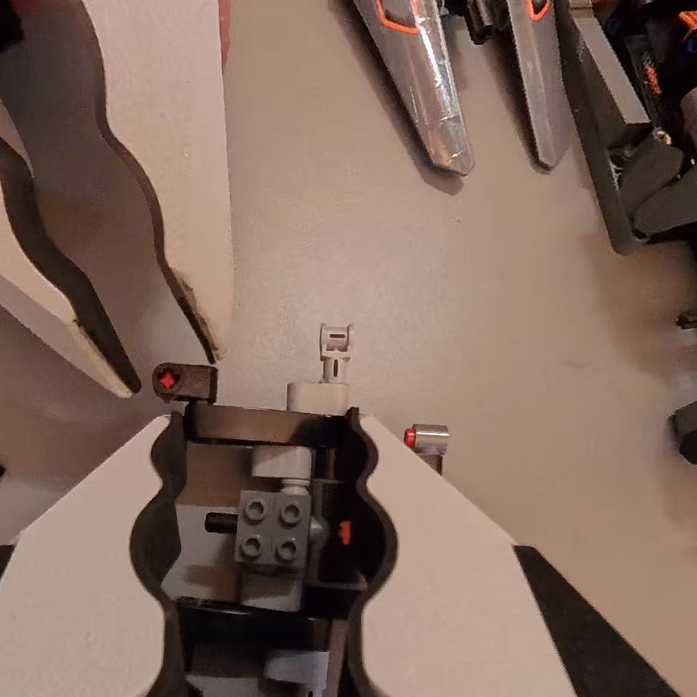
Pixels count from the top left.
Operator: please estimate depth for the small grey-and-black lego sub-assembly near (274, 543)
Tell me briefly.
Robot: Somewhere near 12.8 cm.
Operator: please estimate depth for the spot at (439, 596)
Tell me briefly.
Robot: Somewhere near 8.1 cm.
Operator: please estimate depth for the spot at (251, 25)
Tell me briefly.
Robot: Somewhere near 21.6 cm.
